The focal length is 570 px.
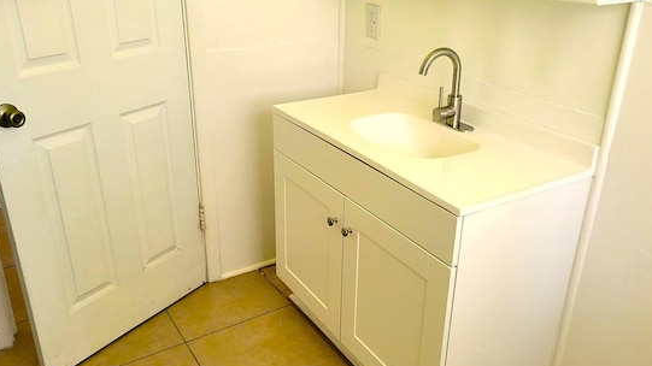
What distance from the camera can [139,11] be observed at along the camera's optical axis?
5.80 feet

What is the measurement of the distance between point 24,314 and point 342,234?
1.34m

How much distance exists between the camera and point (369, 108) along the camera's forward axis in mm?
1908

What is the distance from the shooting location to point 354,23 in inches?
86.3

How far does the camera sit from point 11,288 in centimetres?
228

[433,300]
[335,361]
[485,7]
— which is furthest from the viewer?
[335,361]

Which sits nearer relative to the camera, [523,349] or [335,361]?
[523,349]

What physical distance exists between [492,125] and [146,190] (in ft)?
3.83

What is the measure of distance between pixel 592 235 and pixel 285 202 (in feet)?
3.23

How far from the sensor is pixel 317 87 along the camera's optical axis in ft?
7.56

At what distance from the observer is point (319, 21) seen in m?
2.21

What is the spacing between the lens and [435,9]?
5.88 ft

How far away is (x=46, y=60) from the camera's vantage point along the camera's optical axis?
1573 mm

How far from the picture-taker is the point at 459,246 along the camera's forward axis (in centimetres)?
125

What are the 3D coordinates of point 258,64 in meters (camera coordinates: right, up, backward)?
(-0.25, 0.45, -2.14)

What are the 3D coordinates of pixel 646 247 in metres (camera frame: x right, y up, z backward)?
(0.77, -0.15, -1.36)

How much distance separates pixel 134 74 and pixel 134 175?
1.10 feet

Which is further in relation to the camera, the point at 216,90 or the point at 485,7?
the point at 216,90

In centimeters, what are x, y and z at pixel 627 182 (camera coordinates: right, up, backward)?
(73, 0, -137)

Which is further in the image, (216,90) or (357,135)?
(216,90)

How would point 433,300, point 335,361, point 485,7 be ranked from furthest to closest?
1. point 335,361
2. point 485,7
3. point 433,300

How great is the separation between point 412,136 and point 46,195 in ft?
3.70

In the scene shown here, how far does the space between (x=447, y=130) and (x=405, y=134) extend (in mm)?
171
